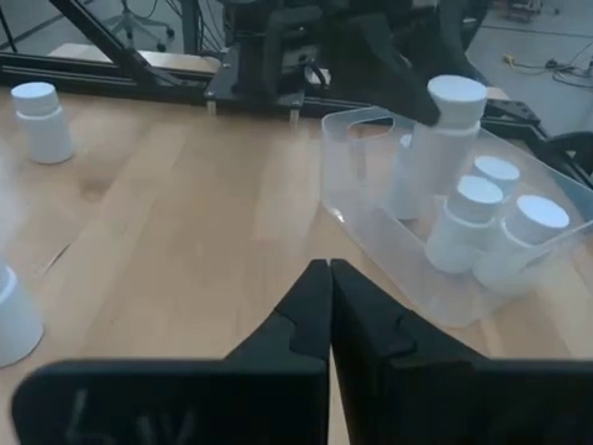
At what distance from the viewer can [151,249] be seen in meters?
0.321

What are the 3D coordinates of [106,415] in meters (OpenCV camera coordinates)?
(-0.017, 0.017, 0.035)

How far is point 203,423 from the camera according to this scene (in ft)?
0.116

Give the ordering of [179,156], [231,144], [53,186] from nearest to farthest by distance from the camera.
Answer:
1. [53,186]
2. [179,156]
3. [231,144]

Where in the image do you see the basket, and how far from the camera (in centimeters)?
[436, 291], 30.4 centimeters

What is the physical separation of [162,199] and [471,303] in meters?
0.277

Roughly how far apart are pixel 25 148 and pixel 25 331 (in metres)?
0.257

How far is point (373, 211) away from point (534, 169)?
0.455 feet

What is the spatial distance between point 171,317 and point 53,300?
83mm

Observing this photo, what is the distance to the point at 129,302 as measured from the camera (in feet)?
0.919

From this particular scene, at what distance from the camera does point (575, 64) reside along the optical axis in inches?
139.56

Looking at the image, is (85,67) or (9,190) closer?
(9,190)

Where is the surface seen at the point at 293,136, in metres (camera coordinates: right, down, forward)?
(-0.004, -0.104, 0.489)

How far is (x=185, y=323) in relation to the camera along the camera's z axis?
0.894ft

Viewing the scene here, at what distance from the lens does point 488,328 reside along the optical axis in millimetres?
296

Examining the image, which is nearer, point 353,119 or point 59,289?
point 59,289

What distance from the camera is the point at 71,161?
0.404 meters

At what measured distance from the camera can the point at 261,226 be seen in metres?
0.356
